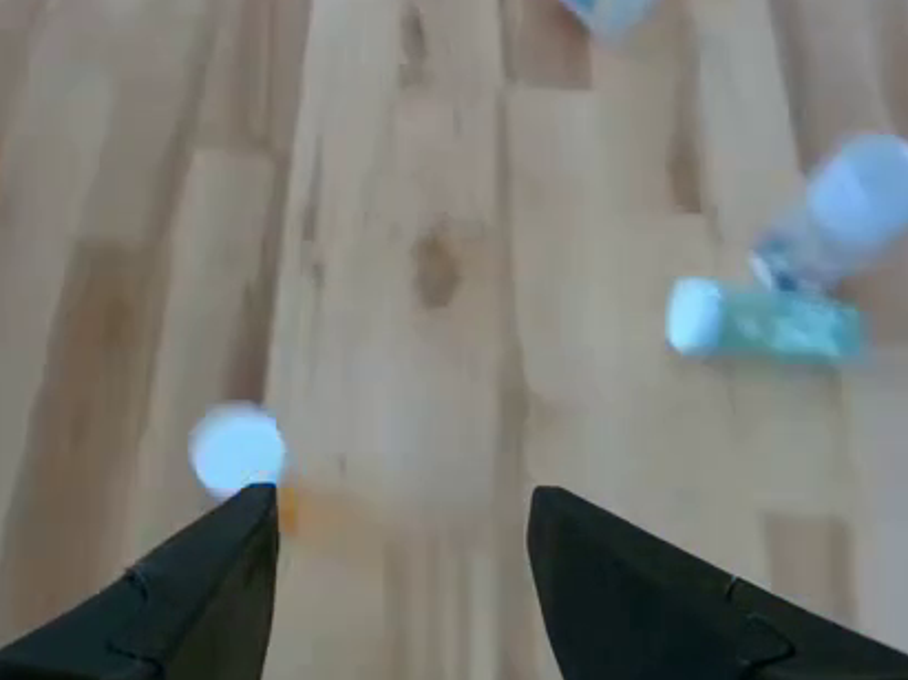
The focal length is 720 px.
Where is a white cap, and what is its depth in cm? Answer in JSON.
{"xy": [237, 442], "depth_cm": 20.1}
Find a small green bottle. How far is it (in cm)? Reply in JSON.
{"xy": [727, 323], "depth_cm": 25.8}
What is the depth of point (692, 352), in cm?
26.8
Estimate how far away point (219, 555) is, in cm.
7.9
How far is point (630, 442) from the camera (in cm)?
26.5
